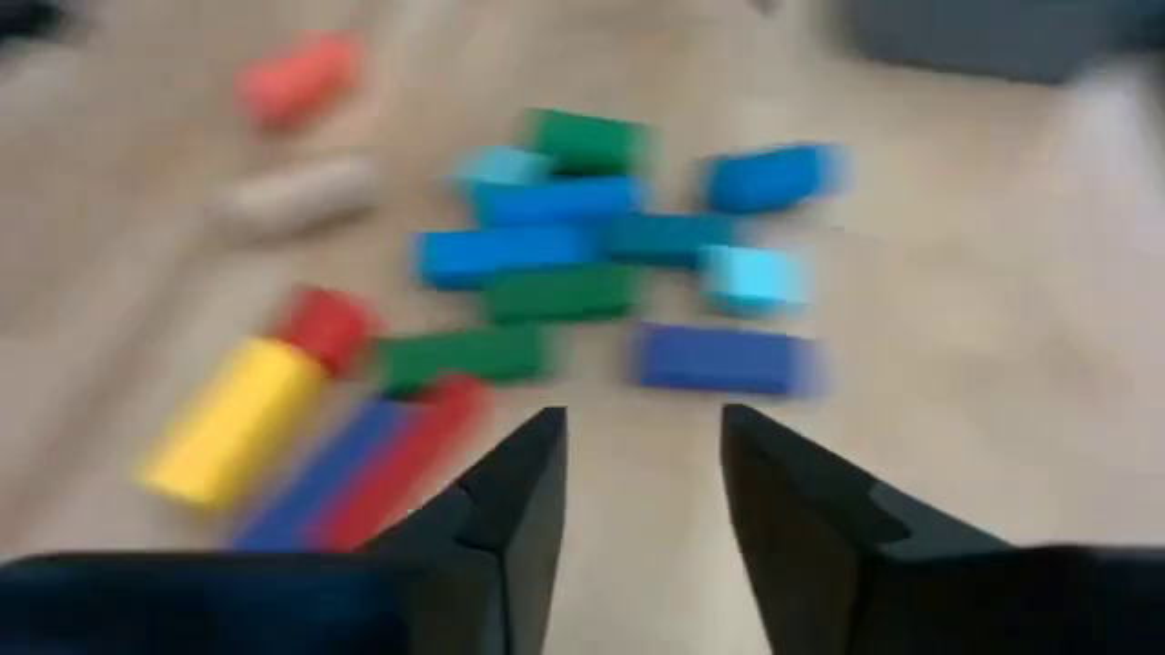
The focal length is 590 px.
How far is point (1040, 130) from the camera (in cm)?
38.1
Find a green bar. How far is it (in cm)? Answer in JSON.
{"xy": [592, 144], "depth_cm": 29.9}
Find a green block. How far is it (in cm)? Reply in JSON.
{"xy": [579, 292], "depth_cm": 26.3}
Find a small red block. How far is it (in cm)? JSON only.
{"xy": [330, 324], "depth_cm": 23.7}
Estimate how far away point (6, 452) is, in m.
0.22
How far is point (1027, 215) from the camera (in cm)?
33.5
